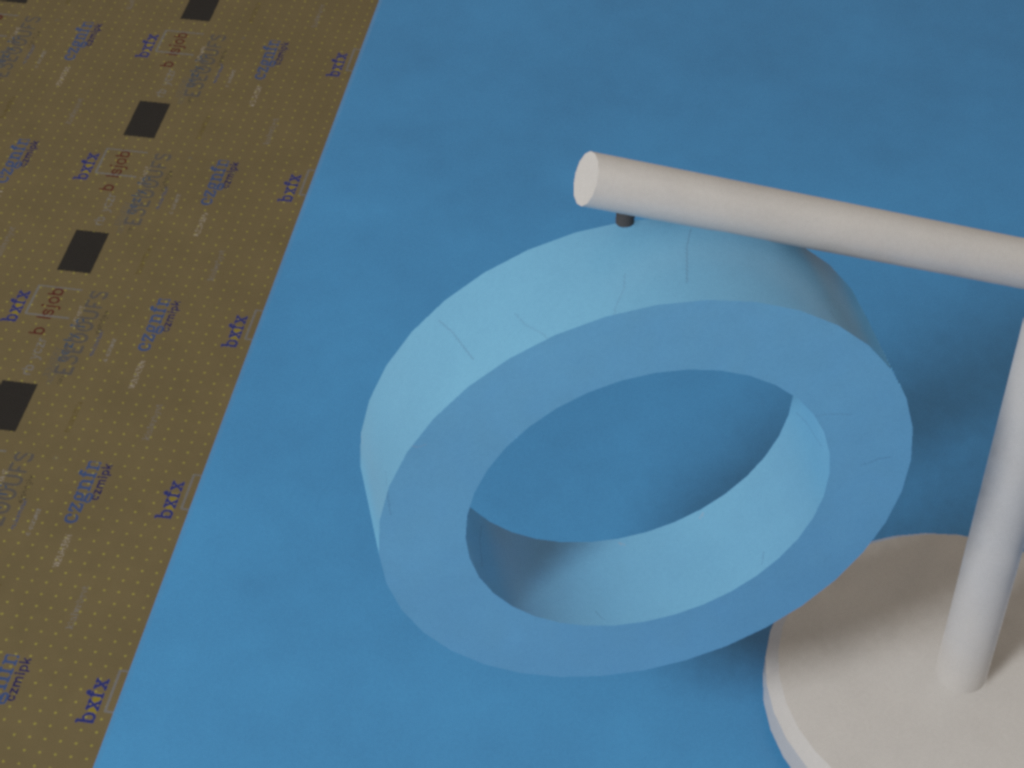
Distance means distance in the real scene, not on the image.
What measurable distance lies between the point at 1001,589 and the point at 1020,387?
0.220 ft

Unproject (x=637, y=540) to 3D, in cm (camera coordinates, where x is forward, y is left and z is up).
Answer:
(44.3, -2.8, -3.5)

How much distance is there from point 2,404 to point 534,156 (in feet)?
4.190

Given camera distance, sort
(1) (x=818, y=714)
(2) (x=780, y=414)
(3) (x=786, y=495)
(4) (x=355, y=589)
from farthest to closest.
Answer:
(2) (x=780, y=414) → (4) (x=355, y=589) → (1) (x=818, y=714) → (3) (x=786, y=495)

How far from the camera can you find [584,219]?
2.164ft

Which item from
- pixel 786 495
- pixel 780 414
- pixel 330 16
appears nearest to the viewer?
pixel 786 495

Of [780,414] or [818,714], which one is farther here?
[780,414]

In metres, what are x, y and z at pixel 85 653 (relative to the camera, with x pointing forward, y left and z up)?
(1.653, 0.357, -0.226)

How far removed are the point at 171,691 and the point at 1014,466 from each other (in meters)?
0.226

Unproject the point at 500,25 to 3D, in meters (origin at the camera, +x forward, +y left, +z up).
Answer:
(0.739, 0.004, 0.134)

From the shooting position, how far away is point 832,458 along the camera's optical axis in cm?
40.2

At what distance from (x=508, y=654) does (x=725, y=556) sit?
52 mm

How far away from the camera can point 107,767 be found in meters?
0.506

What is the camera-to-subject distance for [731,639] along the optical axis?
0.439 metres

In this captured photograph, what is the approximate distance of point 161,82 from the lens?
87.33 inches

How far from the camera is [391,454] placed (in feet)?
1.251

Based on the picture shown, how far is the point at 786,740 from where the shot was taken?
50.0cm

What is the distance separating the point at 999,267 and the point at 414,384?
12.2 cm

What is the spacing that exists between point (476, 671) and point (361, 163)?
22.0 centimetres

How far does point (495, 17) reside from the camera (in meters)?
0.742

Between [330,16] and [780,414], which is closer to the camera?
[780,414]

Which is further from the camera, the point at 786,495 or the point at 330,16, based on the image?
the point at 330,16

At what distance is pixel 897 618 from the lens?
0.523m
